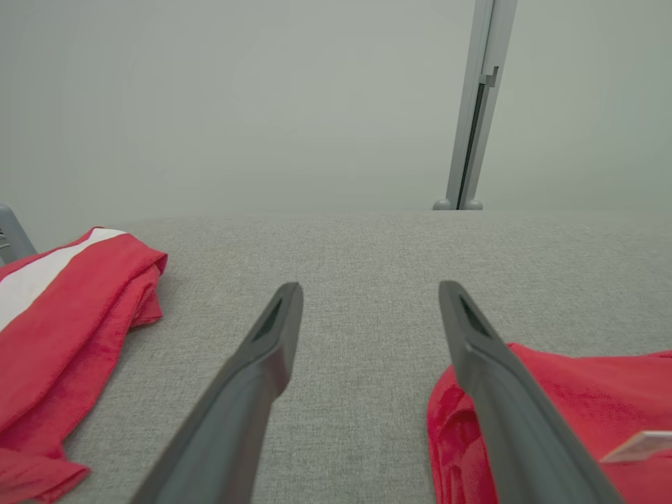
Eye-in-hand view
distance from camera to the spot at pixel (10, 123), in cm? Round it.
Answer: The camera is 71 centimetres from the spot at pixel (10, 123).
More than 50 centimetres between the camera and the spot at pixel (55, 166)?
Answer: Yes
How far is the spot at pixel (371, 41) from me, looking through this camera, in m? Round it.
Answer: Depth: 0.60 metres.
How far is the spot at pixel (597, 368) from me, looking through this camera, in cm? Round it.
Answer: It's about 19 centimetres away.
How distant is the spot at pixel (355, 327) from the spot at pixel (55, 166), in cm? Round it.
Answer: About 80 centimetres.
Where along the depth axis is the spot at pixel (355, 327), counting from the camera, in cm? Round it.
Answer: Looks like 24 centimetres.
